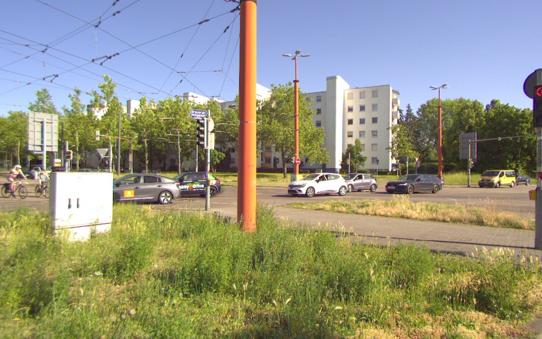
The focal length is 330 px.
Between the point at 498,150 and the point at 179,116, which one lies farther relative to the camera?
the point at 498,150

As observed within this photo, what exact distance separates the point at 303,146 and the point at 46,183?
48.0m

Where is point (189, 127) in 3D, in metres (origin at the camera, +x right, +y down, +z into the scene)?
(-14.01, -6.96, 56.21)

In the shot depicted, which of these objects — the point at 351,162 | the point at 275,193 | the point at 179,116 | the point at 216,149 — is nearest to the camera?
the point at 275,193

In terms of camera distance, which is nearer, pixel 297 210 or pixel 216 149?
pixel 297 210

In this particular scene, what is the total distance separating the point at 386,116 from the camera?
69792 millimetres

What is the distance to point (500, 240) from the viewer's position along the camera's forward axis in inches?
281

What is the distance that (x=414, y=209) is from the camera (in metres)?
11.4

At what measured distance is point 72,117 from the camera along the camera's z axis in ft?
164

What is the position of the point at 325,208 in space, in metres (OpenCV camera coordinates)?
(2.11, 1.45, 12.79)

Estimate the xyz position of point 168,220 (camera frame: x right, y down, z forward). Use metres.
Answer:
(-2.48, 1.17, 7.86)

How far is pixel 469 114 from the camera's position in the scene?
74.9 meters

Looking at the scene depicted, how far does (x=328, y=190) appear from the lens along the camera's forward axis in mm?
20764

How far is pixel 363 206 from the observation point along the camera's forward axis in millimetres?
12329

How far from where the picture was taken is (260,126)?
5317cm

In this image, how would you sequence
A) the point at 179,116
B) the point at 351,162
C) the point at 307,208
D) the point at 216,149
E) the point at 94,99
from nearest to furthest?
the point at 307,208 → the point at 94,99 → the point at 179,116 → the point at 351,162 → the point at 216,149

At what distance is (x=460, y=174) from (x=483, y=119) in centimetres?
1650

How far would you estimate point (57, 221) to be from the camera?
643 centimetres

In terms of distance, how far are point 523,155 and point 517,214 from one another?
6129 cm

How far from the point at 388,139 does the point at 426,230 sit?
6700cm

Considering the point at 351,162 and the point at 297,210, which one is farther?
the point at 351,162

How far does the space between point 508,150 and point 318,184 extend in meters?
53.5

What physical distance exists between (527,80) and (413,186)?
18129 mm
